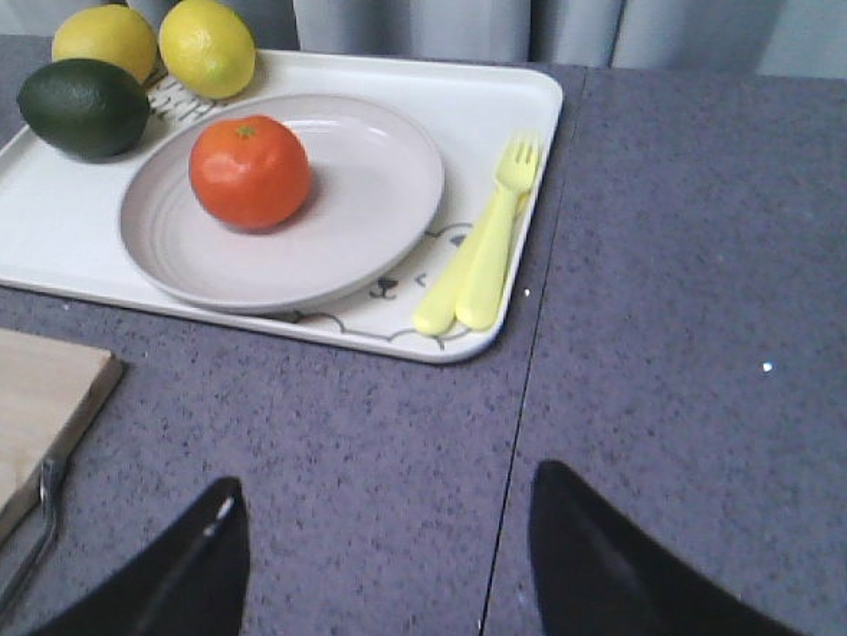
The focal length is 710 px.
Does the off-white plate at (365,215) need to move down or up in the image so that it reaches the wooden cutting board at (15,399)?
[A] down
[B] up
[A] down
In comparison with the white tray at (33,223), is the off-white plate at (365,215) positioned left or right in the photo?
[A] left
[B] right
[B] right
The wooden cutting board at (15,399) stays where it is. Does the off-white plate at (365,215) need to be moved left or right to reach it?
[A] left
[B] right
[A] left
